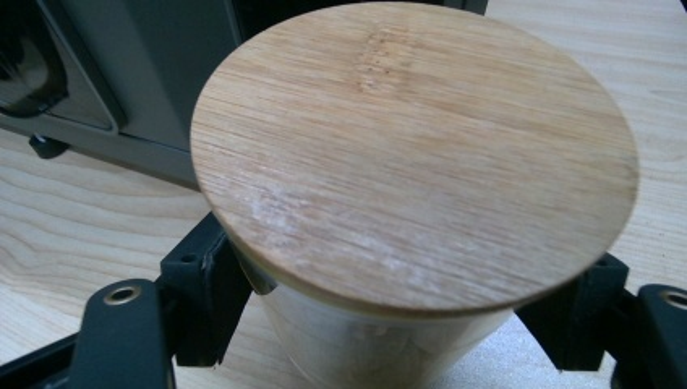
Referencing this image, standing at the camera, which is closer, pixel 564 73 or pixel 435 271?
pixel 435 271

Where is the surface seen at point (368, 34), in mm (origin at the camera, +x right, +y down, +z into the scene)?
(6, -36, 79)

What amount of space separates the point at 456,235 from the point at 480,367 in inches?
4.11

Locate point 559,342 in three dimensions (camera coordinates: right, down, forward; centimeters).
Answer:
(4.4, 3.0, 7.2)

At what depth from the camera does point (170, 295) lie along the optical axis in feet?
0.23

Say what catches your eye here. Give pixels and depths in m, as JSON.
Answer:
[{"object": "jar", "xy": [405, 201], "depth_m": 0.053}]

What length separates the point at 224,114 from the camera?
6.4 centimetres

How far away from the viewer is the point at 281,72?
0.07m

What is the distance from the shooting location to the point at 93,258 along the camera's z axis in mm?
164

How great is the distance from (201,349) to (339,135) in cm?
5.2

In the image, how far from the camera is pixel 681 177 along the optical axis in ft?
0.60

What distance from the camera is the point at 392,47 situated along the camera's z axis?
0.249 ft

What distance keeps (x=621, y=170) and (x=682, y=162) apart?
0.19 metres

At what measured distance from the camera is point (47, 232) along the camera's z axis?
0.17 m

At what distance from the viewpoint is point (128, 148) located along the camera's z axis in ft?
0.53

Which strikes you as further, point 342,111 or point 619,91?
point 619,91

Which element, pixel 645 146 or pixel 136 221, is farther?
pixel 645 146

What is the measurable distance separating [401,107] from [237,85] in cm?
3.2
